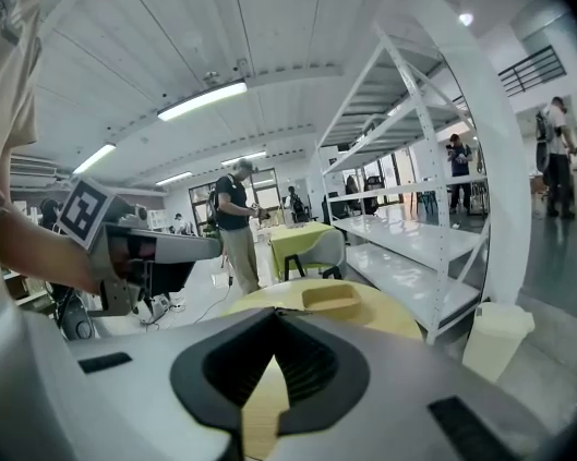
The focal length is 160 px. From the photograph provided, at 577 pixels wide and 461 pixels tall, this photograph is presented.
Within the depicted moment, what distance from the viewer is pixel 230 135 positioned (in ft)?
10.638

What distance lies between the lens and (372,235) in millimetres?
1468

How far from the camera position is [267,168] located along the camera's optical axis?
5109 millimetres

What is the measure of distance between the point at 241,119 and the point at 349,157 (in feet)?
7.710

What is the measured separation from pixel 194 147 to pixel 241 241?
10.570ft

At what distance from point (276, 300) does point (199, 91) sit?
8.882 ft

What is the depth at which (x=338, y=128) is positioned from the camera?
1.745 meters

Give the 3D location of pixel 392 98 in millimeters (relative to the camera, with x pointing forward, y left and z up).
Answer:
(1163, -1013, 1227)

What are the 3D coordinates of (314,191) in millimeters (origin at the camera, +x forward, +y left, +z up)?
(5042, -828, 1224)

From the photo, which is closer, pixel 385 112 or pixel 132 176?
pixel 385 112

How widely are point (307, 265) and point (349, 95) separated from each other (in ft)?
4.971

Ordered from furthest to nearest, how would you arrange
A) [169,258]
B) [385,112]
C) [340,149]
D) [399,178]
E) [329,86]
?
1. [399,178]
2. [340,149]
3. [329,86]
4. [385,112]
5. [169,258]

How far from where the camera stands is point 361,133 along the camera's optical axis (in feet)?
6.672

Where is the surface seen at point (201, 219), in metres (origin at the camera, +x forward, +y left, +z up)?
(4.728, 2.737, 0.332)

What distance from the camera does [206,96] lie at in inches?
56.05

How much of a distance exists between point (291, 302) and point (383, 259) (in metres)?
1.883

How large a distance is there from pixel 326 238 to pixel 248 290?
0.975m

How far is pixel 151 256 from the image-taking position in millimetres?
138

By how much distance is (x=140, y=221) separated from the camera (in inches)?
6.53

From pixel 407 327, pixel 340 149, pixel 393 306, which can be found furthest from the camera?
pixel 340 149

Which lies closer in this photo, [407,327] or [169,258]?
[169,258]

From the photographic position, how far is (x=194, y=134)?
2732mm

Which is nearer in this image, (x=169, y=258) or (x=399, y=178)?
(x=169, y=258)
